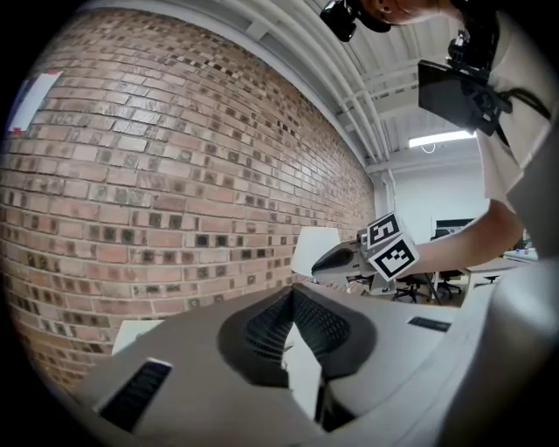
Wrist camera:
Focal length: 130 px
What depth would a depth sensor at the camera report for point x=244, y=149? 55.8 cm
Where along the depth axis is point x=361, y=113, counting from the camera? 113.9 cm
Which one is more in the foreground, point x=201, y=199 or point x=348, y=148? Point x=201, y=199
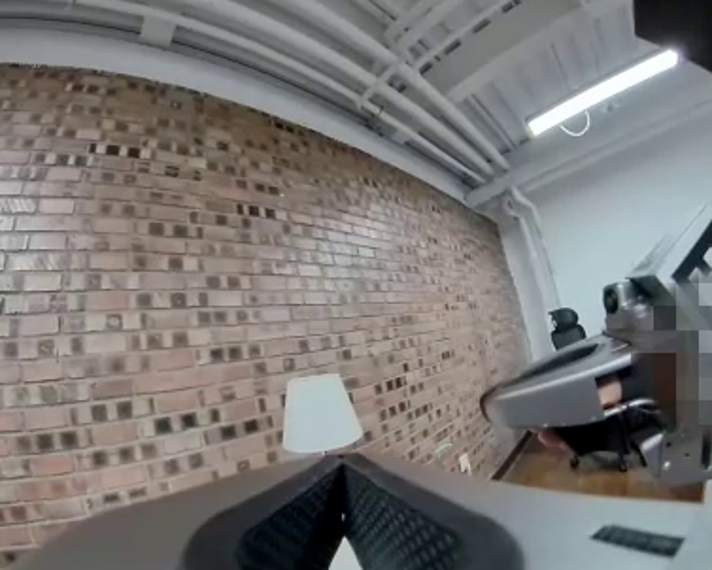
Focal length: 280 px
What depth would a depth sensor at the camera report for point x=389, y=380? 124.4 cm
Where along the depth axis is point x=412, y=161, counting from the camera? 208.1 cm
Which one is more in the foreground, point x=505, y=293 or point x=471, y=325? Point x=471, y=325
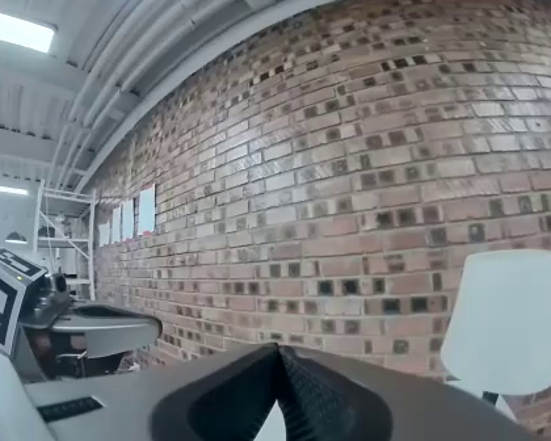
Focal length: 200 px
What depth would a depth sensor at the camera report for point x=391, y=366? 41.5 cm
Where along the depth axis is point x=201, y=85, counting from the camera? 101.2 cm
Which one is more in the foreground, point x=345, y=322 or point x=238, y=198? Point x=345, y=322
